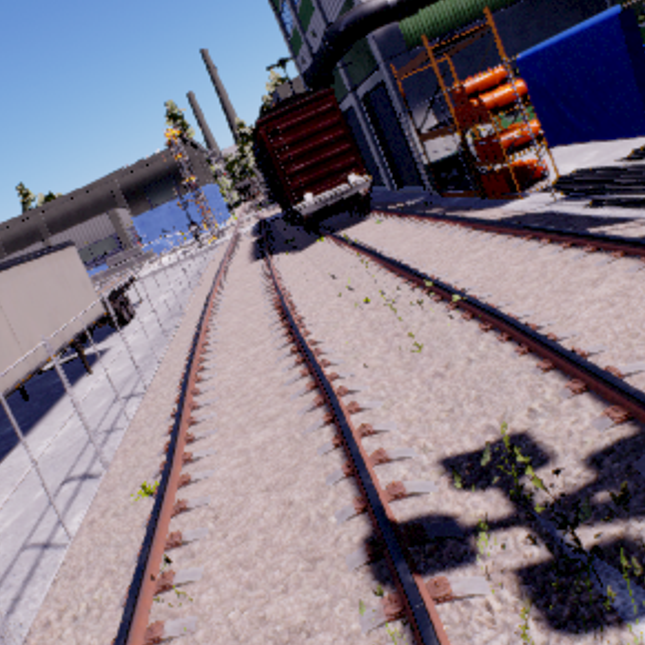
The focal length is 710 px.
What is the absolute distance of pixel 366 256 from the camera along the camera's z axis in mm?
17810

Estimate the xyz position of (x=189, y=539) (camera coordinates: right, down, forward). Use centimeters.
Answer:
(-127, 202, 661)

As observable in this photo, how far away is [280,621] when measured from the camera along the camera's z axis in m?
5.01

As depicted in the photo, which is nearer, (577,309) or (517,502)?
(517,502)

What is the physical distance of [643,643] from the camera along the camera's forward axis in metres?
3.97

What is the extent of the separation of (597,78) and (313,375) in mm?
6802

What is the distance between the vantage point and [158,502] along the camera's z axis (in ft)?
23.7

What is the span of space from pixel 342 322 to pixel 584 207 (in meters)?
5.29

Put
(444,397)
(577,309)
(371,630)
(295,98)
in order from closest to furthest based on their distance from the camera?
(371,630)
(444,397)
(577,309)
(295,98)

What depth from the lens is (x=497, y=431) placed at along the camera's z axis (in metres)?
6.68

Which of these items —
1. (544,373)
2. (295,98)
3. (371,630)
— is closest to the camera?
(371,630)

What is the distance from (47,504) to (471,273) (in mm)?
7622

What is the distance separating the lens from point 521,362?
302 inches

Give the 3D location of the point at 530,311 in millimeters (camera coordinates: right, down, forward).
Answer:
(2510, -162, 9144)

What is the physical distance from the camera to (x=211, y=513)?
7.05 m

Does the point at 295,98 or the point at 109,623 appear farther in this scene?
the point at 295,98

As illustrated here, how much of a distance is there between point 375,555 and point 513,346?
3678mm

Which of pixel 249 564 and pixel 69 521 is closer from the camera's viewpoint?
pixel 249 564

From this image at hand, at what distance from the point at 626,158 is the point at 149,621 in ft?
51.3

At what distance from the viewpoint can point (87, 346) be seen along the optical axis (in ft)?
90.7

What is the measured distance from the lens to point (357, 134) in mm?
39249

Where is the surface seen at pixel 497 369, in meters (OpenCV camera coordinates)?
(1.80, 0.47, 7.82)

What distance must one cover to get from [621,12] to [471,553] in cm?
912
